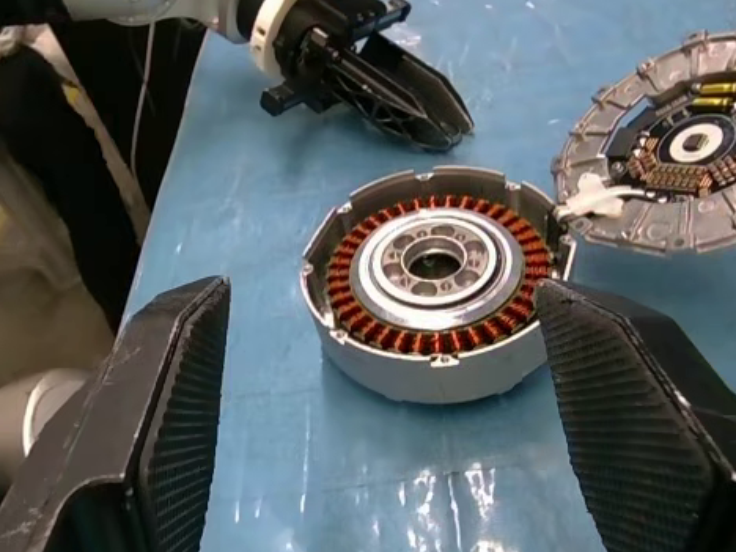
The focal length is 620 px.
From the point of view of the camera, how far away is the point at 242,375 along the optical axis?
0.238 meters

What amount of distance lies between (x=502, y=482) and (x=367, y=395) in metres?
0.053

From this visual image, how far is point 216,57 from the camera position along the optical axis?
43.6 centimetres

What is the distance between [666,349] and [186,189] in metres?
0.291

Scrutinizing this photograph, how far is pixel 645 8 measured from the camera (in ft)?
1.284

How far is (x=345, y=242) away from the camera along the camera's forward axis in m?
0.242

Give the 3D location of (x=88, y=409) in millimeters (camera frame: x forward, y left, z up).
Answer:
(66, 30, -15)

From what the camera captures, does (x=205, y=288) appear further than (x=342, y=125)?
No

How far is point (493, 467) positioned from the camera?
20.1 centimetres

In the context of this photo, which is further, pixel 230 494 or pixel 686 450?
pixel 230 494

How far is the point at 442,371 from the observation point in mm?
194

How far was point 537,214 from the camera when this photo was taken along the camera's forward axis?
0.772 feet

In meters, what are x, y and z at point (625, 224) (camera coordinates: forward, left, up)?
(0.207, -0.082, 0.017)

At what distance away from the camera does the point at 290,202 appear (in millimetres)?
307

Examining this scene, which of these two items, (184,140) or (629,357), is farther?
(184,140)

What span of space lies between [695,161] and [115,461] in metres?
0.205

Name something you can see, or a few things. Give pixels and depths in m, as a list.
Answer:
- round grey motor housing (431,280): 0.229 m

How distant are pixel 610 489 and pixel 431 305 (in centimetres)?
12.9
